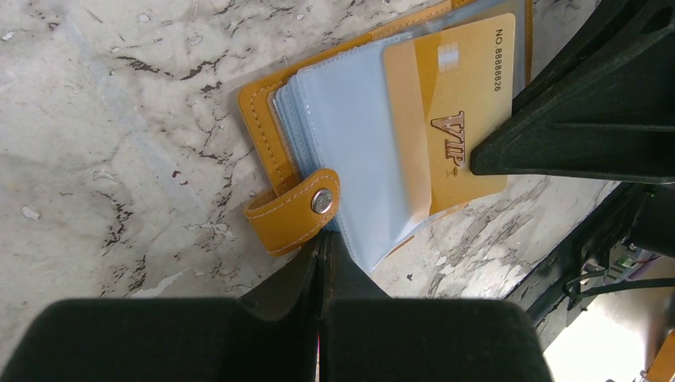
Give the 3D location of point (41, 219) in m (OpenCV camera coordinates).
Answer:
(-0.087, 0.007, 0.100)

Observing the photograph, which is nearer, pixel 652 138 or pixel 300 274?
pixel 300 274

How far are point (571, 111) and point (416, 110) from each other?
0.210 feet

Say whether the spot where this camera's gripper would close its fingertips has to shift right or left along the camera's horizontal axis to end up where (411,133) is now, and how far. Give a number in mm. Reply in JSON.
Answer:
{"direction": "right", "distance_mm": 38}

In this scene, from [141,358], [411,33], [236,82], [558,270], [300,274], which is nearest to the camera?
[141,358]

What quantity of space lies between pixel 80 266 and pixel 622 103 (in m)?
0.208

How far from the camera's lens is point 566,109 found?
0.143m

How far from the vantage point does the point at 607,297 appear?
39.9cm

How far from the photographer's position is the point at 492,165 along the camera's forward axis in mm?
161

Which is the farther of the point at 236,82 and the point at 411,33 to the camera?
the point at 411,33

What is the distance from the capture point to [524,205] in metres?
0.239

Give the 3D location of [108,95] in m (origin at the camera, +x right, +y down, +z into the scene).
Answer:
(-0.067, -0.029, 0.099)

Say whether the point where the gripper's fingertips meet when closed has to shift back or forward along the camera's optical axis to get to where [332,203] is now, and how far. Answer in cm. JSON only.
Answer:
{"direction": "back", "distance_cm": 1.8}

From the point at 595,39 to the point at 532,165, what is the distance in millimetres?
55

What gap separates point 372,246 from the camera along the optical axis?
0.515ft

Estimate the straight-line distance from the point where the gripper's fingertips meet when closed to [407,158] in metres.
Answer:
0.051

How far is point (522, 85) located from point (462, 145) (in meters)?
0.071

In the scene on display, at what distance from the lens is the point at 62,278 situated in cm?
10.7

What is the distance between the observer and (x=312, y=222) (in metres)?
0.127

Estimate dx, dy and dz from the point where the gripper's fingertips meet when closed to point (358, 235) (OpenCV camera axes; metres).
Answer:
(0.015, -0.001, 0.001)

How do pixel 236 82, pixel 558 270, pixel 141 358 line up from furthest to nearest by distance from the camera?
pixel 558 270
pixel 236 82
pixel 141 358

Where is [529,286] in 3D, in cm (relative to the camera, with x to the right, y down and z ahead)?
(15.7, 7.5, 28.4)

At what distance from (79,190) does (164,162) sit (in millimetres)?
25

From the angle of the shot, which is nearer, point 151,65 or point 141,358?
point 141,358

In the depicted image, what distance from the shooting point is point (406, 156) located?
153 mm

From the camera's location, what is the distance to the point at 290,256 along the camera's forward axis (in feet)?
0.487

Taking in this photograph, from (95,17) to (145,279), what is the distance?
8.3 cm
